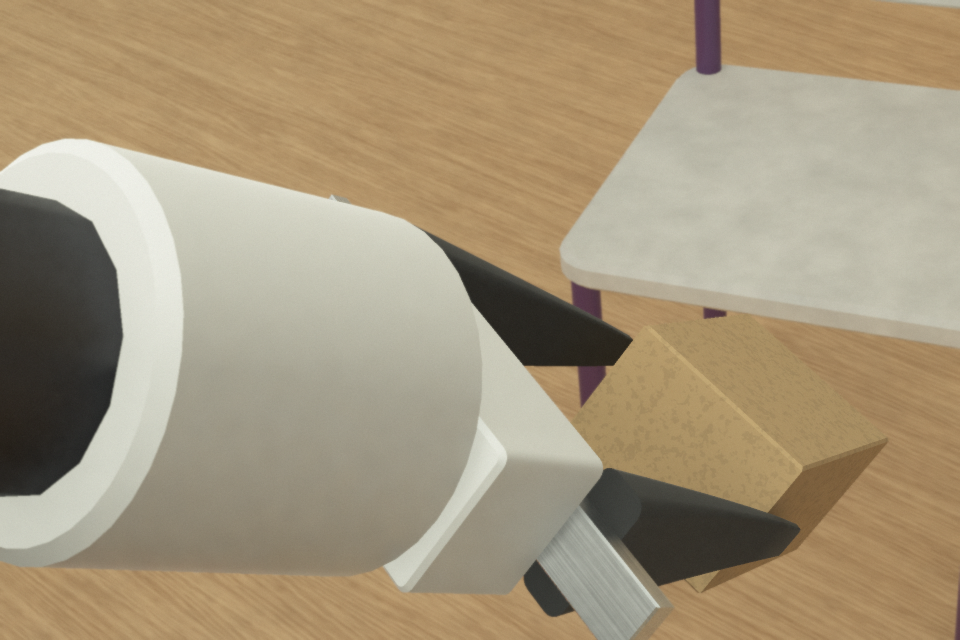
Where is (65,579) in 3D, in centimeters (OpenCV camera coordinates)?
(-47.6, 29.8, 211.0)

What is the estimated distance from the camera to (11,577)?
6.962ft

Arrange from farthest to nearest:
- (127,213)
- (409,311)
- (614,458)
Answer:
(614,458), (409,311), (127,213)

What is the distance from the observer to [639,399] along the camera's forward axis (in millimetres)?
452

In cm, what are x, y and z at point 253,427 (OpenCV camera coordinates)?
(-3.8, 1.8, 30.8)

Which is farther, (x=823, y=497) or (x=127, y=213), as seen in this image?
(x=823, y=497)

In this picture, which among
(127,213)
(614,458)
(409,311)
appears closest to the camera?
(127,213)

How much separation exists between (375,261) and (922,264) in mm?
1385

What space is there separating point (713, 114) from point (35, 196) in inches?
64.99

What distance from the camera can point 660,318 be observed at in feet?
7.96

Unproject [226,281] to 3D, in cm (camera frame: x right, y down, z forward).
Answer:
(-4.2, -0.6, 30.4)

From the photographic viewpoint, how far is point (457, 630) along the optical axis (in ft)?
6.51

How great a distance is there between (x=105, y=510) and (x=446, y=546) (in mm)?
80

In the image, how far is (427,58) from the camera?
311.2cm

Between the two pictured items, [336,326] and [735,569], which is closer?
[336,326]

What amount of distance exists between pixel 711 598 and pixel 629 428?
5.159 ft

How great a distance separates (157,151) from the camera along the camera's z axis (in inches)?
115.42

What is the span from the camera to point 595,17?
10.437 feet

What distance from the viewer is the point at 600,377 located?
5.892ft

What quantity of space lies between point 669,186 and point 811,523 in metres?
1.33

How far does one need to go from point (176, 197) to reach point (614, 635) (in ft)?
0.42

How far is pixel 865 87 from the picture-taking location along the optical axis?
1.94 m

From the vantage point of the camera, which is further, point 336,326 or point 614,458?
point 614,458
